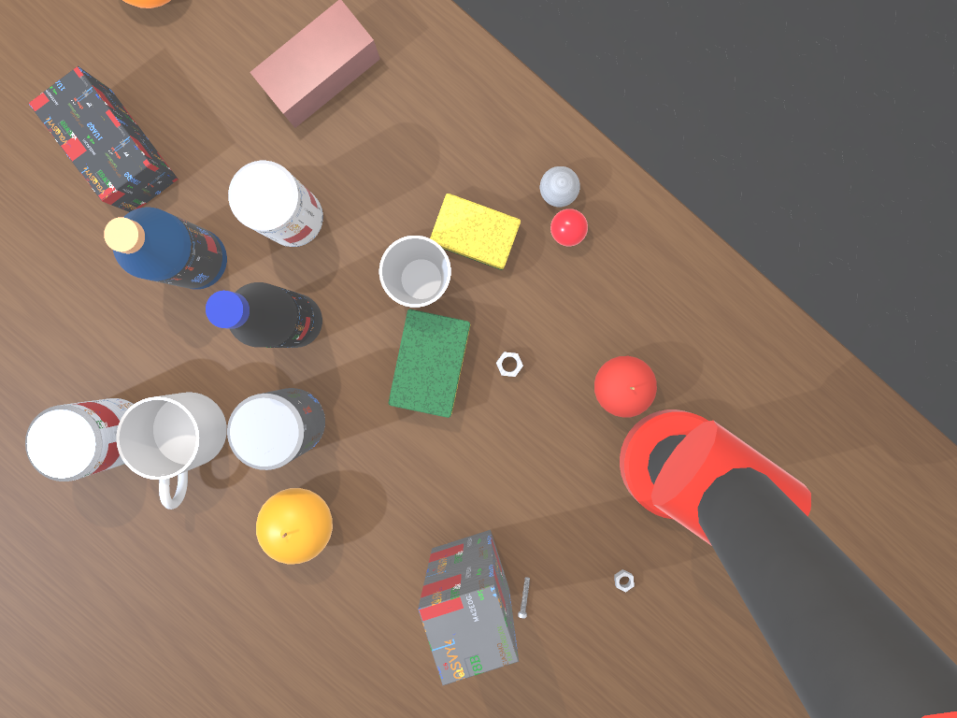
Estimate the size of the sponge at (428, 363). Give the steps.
Real size ≈ 10.3 cm
Opposite edges: (419, 410), (439, 315)
Size in pixels = √((439 - 419)² + (410 - 315)²) = 97 px
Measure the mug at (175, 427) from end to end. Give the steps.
Real size ≈ 10.0 cm
Opposite edges: (140, 475), (200, 394)
Size in pixels = √((200 - 140)² + (475 - 394)²) = 101 px
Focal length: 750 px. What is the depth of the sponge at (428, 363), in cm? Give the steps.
Distance from the camera = focal length · real size / size in pixels = 750 · 10.3 / 97 = 79.6 cm
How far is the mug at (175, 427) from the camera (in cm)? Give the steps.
Distance from the camera = focal length · real size / size in pixels = 750 · 10.0 / 101 = 74.3 cm
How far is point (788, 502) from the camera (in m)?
0.525
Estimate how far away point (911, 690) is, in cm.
29.7
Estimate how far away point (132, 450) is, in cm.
76.5
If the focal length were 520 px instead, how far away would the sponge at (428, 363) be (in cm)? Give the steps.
Distance from the camera = focal length · real size / size in pixels = 520 · 10.3 / 97 = 55.2 cm
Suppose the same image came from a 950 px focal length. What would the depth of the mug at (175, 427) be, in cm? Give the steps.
Distance from the camera = focal length · real size / size in pixels = 950 · 10.0 / 101 = 94.1 cm
